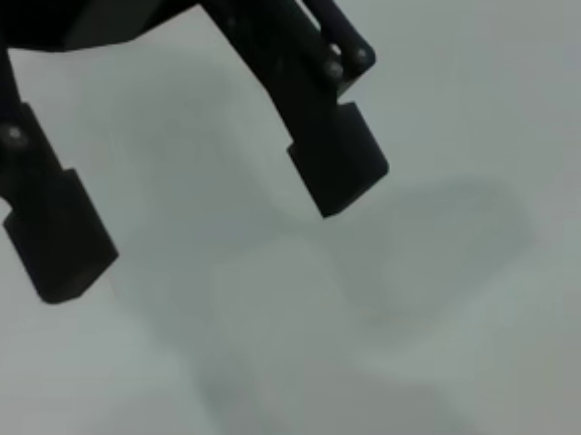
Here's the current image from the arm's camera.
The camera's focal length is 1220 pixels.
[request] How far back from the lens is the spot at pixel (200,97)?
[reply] ~532 mm.
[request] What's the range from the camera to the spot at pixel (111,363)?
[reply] ~408 mm.
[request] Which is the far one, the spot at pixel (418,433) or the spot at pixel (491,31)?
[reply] The spot at pixel (491,31).
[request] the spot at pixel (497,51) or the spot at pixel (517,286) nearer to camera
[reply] The spot at pixel (517,286).
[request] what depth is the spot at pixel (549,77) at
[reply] ~539 mm.
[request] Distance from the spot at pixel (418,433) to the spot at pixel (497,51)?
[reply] ~234 mm.
